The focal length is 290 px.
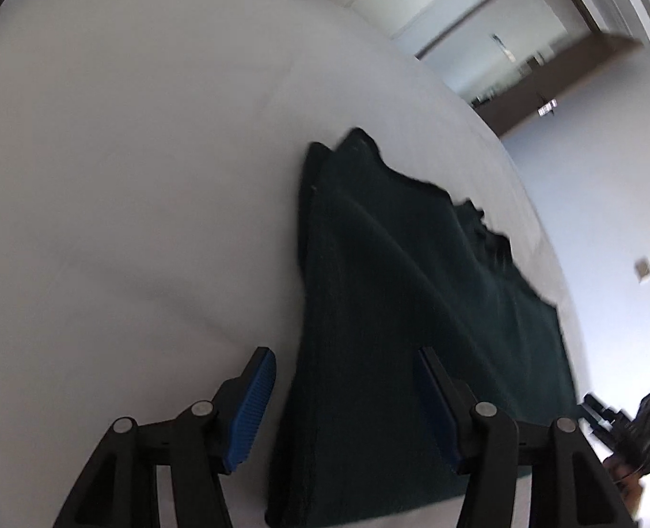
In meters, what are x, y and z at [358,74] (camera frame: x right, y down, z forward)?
(0.049, -0.308, 0.403)

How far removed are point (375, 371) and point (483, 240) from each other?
10.06 inches

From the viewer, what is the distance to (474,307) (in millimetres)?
242

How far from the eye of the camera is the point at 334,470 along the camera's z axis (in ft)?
0.396

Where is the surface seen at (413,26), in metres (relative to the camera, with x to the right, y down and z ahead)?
(0.678, -1.966, 1.743)

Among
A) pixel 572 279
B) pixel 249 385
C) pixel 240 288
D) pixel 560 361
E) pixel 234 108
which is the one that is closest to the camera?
pixel 249 385

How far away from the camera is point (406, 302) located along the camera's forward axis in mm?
188

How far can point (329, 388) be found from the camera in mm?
142

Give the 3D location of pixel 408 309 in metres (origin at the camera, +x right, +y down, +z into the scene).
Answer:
(0.055, 0.030, 0.186)

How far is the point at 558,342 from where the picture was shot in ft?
1.109

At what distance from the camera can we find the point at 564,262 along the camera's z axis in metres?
1.226

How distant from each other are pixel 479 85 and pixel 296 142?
144.26 inches

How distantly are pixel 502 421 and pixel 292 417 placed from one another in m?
0.097

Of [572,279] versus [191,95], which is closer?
[191,95]

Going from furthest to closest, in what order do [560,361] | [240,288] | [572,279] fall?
[572,279], [560,361], [240,288]

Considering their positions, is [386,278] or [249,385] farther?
[386,278]

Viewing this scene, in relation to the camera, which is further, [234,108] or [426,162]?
[426,162]

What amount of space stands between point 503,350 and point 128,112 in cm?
37.6

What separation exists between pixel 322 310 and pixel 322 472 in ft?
0.284

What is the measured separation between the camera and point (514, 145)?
69.56 inches

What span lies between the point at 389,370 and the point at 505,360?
15.6 centimetres

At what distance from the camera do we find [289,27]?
0.377m

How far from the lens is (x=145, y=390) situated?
0.311 feet
